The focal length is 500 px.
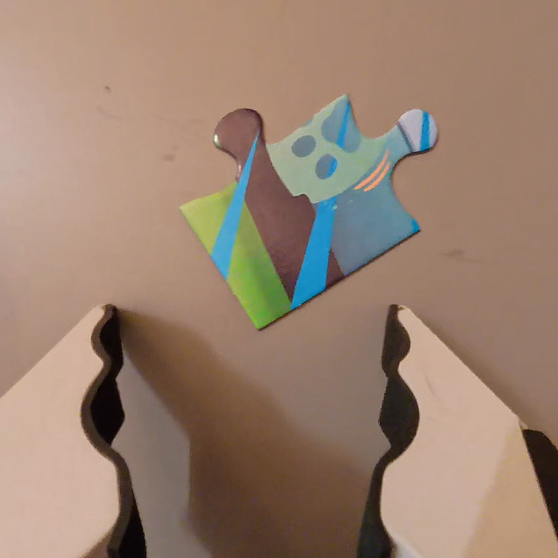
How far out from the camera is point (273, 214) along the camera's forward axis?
0.501 feet

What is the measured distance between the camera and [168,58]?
6.02 inches

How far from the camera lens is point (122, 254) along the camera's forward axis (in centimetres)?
15.0

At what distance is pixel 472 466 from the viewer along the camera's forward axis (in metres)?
0.08

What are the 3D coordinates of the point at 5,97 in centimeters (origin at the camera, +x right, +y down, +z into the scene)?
(-7.9, -4.9, 15.0)

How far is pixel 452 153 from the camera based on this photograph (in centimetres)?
15.6

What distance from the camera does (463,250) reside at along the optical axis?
155 millimetres

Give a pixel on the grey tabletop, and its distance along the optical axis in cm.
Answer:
[500,29], 15.7 cm

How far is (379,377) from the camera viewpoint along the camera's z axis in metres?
0.15

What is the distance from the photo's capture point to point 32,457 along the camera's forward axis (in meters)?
0.08
